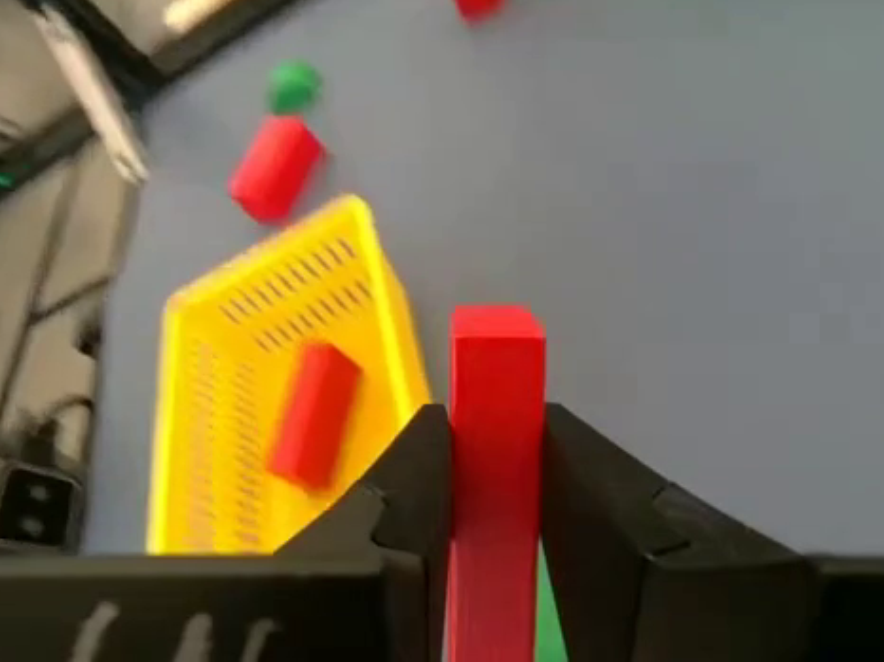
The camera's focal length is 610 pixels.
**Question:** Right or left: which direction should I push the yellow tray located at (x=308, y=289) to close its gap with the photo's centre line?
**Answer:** right

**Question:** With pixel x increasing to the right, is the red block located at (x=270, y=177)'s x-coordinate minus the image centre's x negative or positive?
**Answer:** negative

